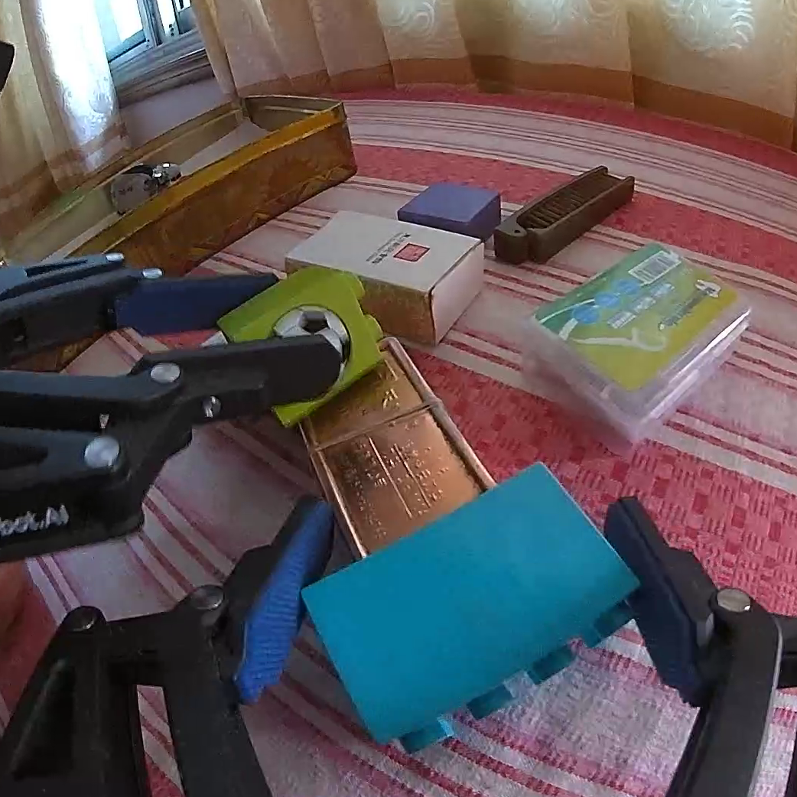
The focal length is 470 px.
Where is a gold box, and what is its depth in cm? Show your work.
Pixel: (395, 466)
Opposite edges: (323, 489), (444, 408)
Span in pixels = √((444 − 323)² + (489 − 408)²) = 146 px
Physical span ≈ 4.2 cm
Depth = focal length × physical span / span in pixels = 470 × 4.2 / 146 = 13.5 cm
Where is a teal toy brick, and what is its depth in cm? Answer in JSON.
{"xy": [424, 628], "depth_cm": 8.4}
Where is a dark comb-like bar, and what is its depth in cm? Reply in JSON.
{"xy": [548, 224], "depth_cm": 21.1}
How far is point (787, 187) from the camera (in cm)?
26.4
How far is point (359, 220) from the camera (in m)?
0.201
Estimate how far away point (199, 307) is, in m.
0.130
